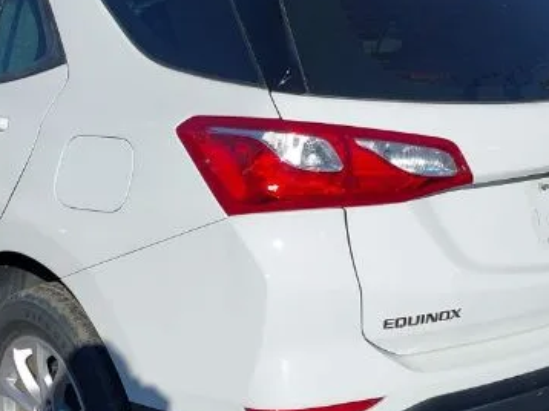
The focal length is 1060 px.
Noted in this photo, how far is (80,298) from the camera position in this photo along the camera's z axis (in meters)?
2.80

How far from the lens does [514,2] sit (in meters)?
2.98

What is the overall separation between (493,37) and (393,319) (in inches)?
32.8

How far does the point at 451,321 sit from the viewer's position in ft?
8.48

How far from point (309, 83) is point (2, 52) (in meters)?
1.20

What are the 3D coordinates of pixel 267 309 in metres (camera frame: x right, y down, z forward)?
(-0.02, 0.23, 2.39)

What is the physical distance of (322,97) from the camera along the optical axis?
2464 millimetres

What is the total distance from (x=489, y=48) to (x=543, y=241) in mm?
515

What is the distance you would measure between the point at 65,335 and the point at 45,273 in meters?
0.26

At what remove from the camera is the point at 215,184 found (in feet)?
8.07

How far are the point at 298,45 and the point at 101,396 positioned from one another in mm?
1035

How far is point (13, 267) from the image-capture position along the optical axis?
122 inches

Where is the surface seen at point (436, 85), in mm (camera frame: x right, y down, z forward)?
(389, -290, 2604)

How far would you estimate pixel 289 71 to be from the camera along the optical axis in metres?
2.49

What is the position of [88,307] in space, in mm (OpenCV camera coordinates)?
(-492, 269, 2780)

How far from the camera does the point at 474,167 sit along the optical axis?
257 centimetres

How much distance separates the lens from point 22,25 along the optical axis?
320 cm

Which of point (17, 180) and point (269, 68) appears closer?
point (269, 68)

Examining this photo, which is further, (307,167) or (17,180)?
(17,180)

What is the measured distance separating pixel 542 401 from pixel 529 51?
0.92 metres
